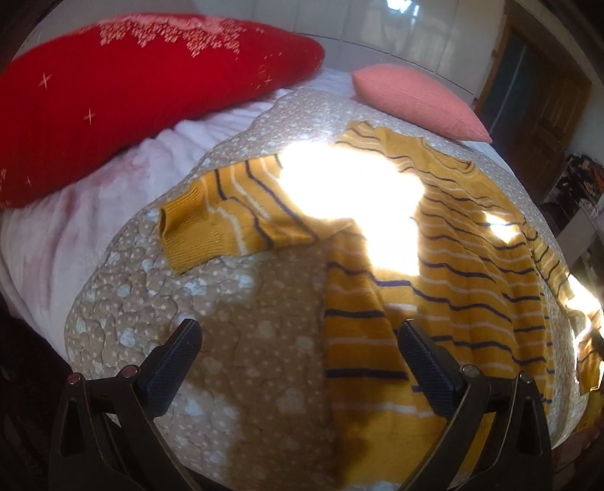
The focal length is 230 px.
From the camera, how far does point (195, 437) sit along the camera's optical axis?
3.73 inches

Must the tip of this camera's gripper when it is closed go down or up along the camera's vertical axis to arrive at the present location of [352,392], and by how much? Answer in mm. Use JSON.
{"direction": "down", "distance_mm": 48}

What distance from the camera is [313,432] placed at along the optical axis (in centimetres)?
10.6

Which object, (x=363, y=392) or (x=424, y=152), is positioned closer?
(x=363, y=392)

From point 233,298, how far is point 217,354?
4.1 cm

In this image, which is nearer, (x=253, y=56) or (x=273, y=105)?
(x=253, y=56)

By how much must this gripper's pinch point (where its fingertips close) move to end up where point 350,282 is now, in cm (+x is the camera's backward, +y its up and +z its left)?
(-3.7, 1.3, -3.7)

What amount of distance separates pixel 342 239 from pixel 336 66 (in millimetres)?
2117

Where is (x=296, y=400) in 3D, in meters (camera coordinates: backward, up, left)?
(-0.117, -0.088, 0.002)

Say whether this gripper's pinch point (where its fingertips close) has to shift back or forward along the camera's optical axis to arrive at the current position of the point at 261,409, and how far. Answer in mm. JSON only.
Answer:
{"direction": "back", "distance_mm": 20}

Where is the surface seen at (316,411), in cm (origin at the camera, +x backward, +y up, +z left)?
(-11.4, -9.4, -1.0)

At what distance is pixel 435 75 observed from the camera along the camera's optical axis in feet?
4.257

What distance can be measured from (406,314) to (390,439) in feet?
0.302

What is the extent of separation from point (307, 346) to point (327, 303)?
3.3 cm

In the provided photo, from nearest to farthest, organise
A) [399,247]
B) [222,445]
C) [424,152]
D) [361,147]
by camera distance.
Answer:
1. [222,445]
2. [399,247]
3. [361,147]
4. [424,152]

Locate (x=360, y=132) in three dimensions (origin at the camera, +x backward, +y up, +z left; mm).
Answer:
(-321, 187, -95)

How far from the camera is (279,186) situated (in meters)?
0.229

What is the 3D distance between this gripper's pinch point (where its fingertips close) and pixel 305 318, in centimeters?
2.7

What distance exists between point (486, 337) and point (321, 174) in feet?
0.826

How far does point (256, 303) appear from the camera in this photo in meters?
0.153

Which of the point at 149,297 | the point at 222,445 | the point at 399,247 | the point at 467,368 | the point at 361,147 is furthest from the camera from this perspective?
the point at 361,147

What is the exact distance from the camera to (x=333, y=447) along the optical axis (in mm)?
101

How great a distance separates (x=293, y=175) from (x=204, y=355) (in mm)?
206

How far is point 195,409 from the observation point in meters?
0.104

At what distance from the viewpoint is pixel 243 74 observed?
0.319m

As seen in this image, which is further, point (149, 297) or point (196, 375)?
point (149, 297)

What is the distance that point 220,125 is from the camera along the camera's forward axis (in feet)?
1.081
